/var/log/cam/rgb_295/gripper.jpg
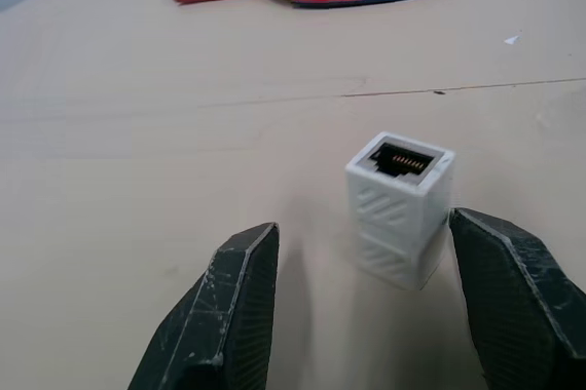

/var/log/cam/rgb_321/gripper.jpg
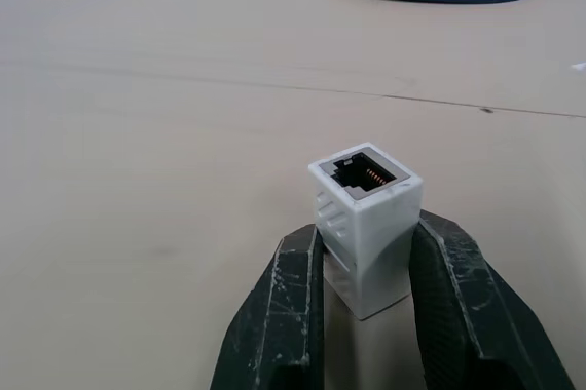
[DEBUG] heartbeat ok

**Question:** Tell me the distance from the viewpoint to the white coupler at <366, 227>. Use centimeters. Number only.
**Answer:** 8.1

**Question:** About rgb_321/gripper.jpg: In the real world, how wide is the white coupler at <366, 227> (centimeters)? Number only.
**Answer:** 2.1

